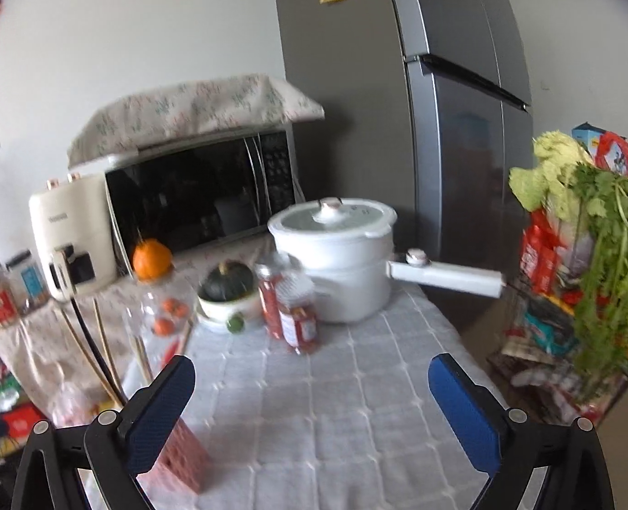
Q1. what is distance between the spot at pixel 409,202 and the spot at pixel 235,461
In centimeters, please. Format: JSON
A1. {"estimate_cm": 61.6}

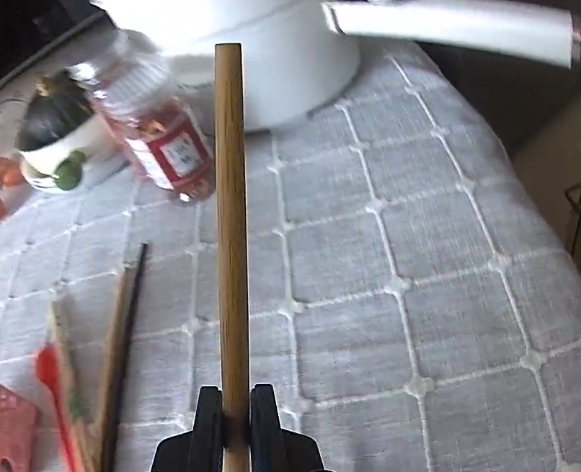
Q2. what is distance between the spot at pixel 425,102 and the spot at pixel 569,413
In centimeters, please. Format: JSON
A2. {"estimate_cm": 29.2}

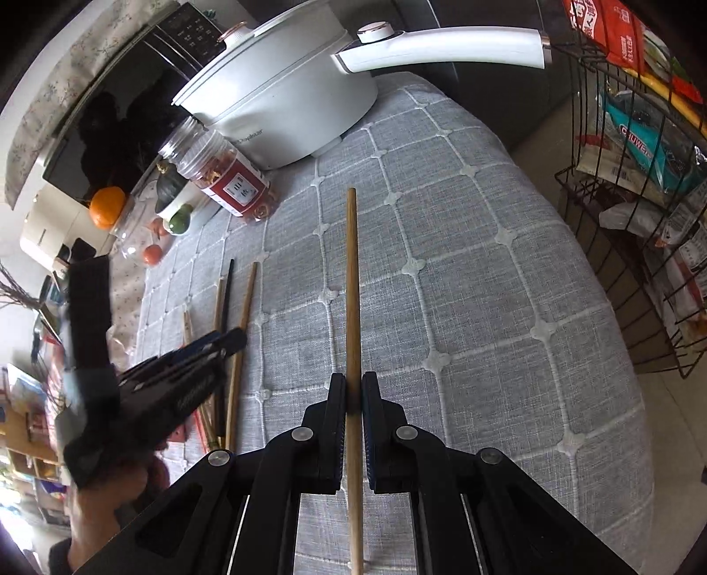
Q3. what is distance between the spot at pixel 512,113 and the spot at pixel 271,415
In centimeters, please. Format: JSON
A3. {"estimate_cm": 69.0}

